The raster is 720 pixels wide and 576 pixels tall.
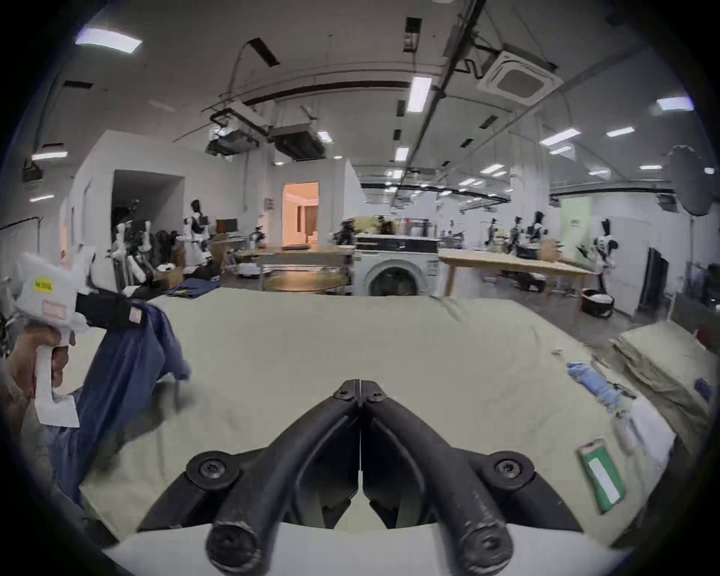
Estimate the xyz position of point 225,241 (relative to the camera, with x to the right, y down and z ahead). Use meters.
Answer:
(-2.980, -1.038, 4.039)

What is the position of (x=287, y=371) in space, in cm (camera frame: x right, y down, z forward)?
(-16.6, 19.0, 44.7)

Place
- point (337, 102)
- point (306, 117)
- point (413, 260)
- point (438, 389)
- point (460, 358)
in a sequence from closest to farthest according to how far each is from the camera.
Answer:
point (438, 389), point (460, 358), point (413, 260), point (337, 102), point (306, 117)

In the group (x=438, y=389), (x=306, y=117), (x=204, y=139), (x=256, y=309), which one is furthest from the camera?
(x=306, y=117)

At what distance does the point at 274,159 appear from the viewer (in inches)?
215.20

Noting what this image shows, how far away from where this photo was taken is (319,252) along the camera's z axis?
4.875ft

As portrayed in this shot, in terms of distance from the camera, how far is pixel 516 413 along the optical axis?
11.57 inches

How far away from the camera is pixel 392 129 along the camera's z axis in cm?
673.0

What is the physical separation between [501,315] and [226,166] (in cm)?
659.1

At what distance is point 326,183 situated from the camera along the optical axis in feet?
18.817

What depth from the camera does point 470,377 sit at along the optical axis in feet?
1.389

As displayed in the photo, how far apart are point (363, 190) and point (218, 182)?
5264mm

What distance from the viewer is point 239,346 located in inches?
20.68

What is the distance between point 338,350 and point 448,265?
117.8cm

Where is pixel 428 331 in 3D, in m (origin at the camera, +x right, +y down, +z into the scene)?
(0.220, 0.139, 0.660)

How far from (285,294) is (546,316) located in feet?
9.765

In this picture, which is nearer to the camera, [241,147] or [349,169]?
[241,147]

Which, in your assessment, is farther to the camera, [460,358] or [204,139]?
[204,139]

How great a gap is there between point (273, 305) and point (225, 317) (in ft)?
0.710

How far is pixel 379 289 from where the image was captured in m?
1.482

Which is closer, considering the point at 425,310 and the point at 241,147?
the point at 425,310

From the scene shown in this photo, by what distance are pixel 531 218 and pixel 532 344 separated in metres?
6.288

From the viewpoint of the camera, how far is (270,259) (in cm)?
156.3
